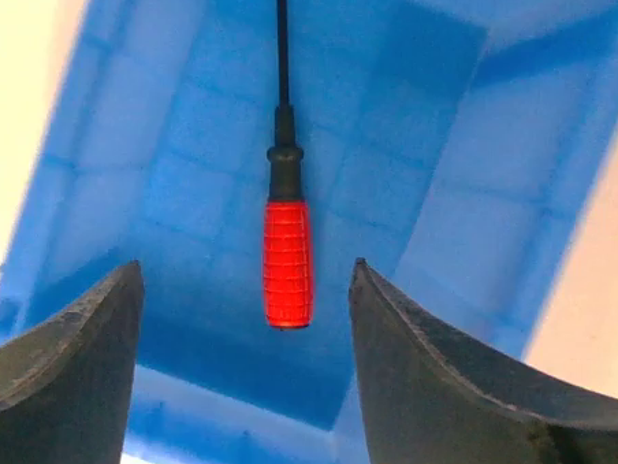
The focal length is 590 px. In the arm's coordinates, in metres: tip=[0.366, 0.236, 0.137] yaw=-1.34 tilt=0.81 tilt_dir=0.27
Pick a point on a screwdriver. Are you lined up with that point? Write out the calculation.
Screwdriver: at (285, 221)
Spot straight below the gripper: (256, 224)
Error right in the image ≈ 0.013 m
Error up in the image ≈ 0.003 m
Image right, in the arm's axes = (cos(yaw), sin(yaw)) = (cos(-1.34), sin(-1.34)) = (0.229, -0.973)
Image up, in the arm's axes = (-sin(yaw), cos(yaw)) = (0.973, 0.229)
Move = error right × image right + error up × image up = 0.013 × (0.229, -0.973) + 0.003 × (0.973, 0.229) = (0.006, -0.012) m
New position = tip + move = (0.366, 0.236) + (0.006, -0.012) = (0.372, 0.224) m
Length of the move = √(0.006² + (-0.012)²) = 0.013 m
Lined up (within 0.02 m)? 0.013 < 0.02, so yes
